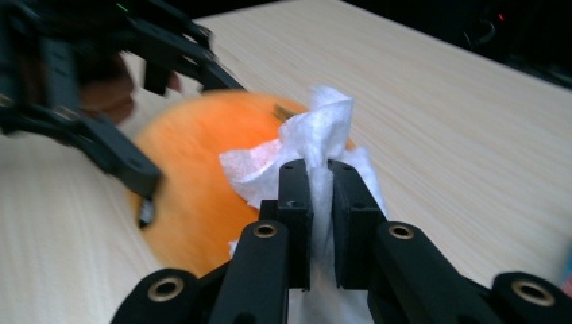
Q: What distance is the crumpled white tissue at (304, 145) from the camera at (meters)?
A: About 0.106 meters from the camera.
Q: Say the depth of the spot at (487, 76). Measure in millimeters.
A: Close to 399 millimeters.
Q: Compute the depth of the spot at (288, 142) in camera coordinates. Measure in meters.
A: 0.116 meters or so.
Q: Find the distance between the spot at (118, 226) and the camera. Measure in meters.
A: Around 0.218 meters.
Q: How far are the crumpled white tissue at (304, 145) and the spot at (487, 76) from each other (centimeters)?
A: Roughly 41.4 centimeters.
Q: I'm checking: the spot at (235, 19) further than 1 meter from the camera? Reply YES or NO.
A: NO.
